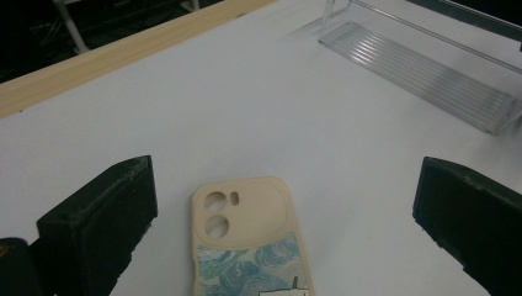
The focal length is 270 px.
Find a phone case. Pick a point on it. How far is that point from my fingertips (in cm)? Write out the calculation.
Where the fingertips would meet: at (283, 165), depth ≈ 11.4 cm
Phone case: at (249, 237), depth ≈ 20.6 cm
Forward = object depth - fingertip depth = 20.6 - 11.4 = 9.2 cm
Right of the fingertips ≈ -1.9 cm
Down from the fingertips ≈ 6.1 cm
Straight-line distance = √(forward² + right² + down²) = √(9.2² + (-1.9)² + 6.1²) = 11.2 cm
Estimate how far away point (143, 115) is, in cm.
28.8
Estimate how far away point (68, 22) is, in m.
1.222
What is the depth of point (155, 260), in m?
0.200
